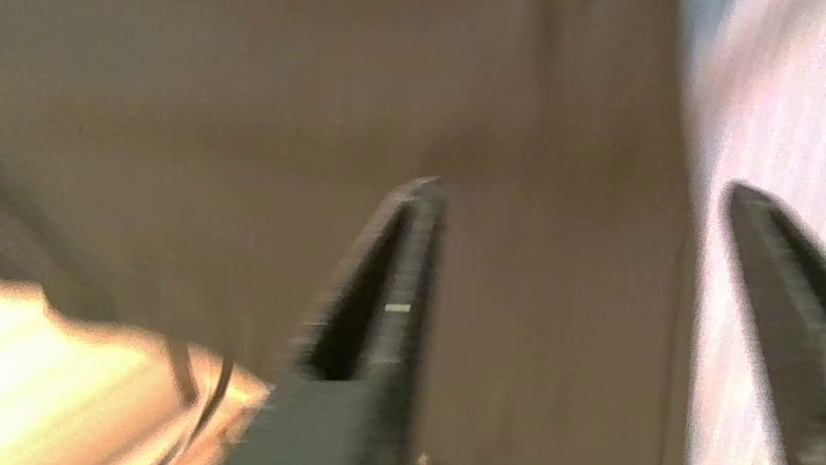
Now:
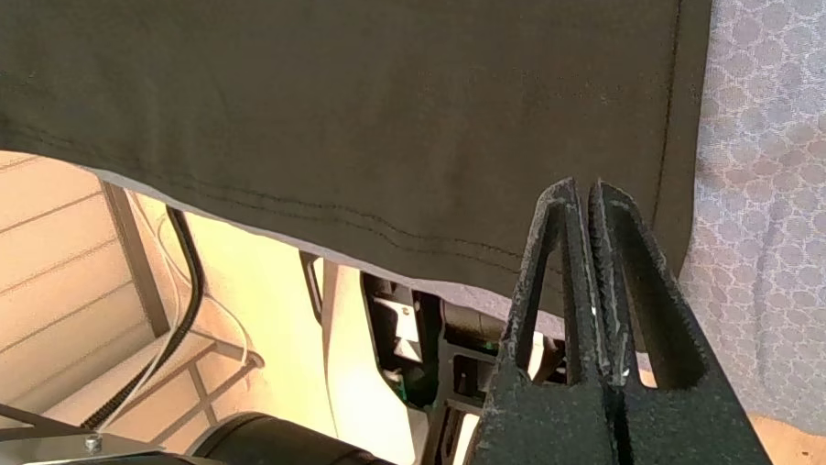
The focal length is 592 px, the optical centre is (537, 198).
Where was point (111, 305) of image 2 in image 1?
[142, 378]
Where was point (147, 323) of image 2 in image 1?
[176, 393]
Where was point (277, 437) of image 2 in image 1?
out of view
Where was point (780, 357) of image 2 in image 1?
out of view
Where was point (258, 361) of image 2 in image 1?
hidden
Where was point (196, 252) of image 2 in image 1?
hidden
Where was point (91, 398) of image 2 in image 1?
out of view
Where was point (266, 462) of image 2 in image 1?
out of view
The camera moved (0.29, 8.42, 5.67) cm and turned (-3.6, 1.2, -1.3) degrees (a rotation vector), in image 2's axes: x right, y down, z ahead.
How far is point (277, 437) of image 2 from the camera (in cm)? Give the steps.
In image 1: out of view, so can't triangulate
Depth by eye ≈ 46.2 cm
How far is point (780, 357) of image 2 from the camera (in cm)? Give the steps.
In image 1: out of view, so can't triangulate
Depth by eye ≈ 20.5 cm
